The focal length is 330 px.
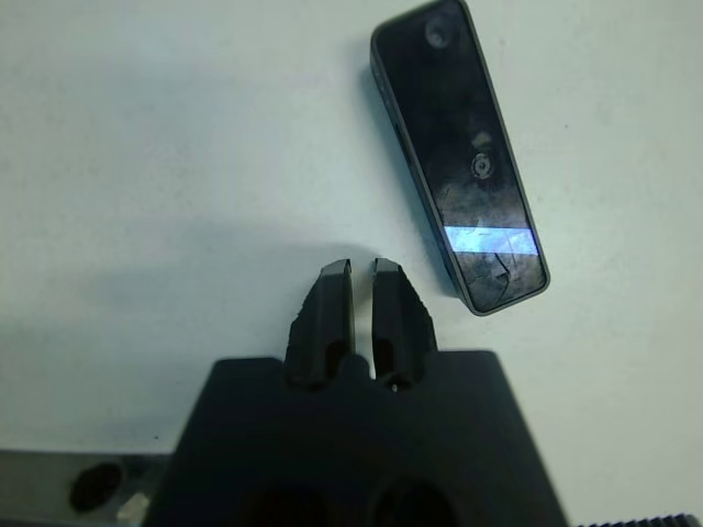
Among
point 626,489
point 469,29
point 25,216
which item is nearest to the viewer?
point 469,29

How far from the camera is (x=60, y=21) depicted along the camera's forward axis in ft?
0.311

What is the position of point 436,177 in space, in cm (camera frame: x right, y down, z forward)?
(2.2, -3.1, 9.7)

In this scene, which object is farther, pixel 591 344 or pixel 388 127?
pixel 591 344

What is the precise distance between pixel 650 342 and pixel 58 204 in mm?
227

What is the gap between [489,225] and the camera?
10.1 centimetres

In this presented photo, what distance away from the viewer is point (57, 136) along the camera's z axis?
0.340 ft

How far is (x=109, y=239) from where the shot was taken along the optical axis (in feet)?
0.369

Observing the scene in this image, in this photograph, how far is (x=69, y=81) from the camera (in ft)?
0.326

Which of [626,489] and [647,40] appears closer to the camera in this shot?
[647,40]

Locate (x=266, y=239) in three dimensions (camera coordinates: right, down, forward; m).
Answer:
(-0.034, -0.015, 0.115)

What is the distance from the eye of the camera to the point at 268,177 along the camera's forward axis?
0.109 meters

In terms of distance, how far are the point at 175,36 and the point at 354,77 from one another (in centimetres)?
5.6

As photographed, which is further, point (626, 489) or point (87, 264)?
point (626, 489)

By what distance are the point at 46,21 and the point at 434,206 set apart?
0.440ft

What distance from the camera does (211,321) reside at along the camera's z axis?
12.1 cm

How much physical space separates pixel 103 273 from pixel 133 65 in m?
0.070

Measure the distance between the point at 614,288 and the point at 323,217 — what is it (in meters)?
0.113

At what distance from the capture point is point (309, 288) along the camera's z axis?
11.9cm

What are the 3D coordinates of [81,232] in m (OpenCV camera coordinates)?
(-0.097, -0.017, 0.111)

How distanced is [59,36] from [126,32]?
0.022 meters

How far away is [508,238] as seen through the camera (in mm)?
102

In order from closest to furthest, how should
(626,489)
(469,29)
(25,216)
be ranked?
(469,29) < (25,216) < (626,489)
